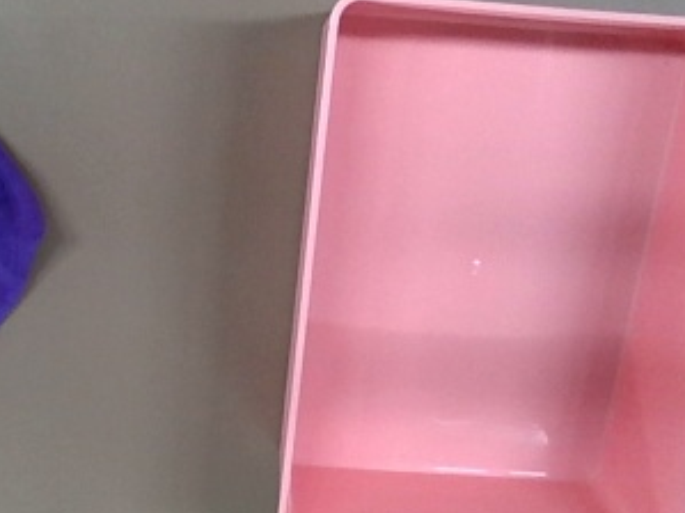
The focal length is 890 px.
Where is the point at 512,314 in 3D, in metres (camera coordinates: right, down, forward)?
(0.108, 0.039, 0.603)

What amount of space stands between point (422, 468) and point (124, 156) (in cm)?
29.5

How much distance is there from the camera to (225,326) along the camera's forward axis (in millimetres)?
579

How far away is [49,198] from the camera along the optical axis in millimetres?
541

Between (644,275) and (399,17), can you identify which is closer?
(399,17)

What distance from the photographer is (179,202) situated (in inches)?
21.76

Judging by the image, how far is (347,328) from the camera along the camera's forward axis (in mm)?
589

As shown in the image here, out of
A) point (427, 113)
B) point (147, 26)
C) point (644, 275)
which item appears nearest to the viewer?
point (147, 26)

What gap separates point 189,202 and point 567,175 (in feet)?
0.779

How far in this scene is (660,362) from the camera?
58.5 centimetres

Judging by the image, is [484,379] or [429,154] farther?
[484,379]

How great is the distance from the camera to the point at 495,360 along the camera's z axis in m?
0.610

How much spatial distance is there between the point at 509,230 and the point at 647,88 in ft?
0.386

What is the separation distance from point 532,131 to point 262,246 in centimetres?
18.1

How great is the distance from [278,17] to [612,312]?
0.955 ft

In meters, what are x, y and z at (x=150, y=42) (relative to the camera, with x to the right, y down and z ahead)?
(-0.115, -0.129, 0.523)

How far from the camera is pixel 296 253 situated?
0.571 m

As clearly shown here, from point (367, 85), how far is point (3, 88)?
8.73 inches

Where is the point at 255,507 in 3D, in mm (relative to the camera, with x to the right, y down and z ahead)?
(-62, 177, 620)

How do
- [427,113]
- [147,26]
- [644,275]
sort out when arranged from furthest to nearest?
1. [644,275]
2. [427,113]
3. [147,26]

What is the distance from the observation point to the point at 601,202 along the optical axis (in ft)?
1.939

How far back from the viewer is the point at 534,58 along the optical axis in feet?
1.836
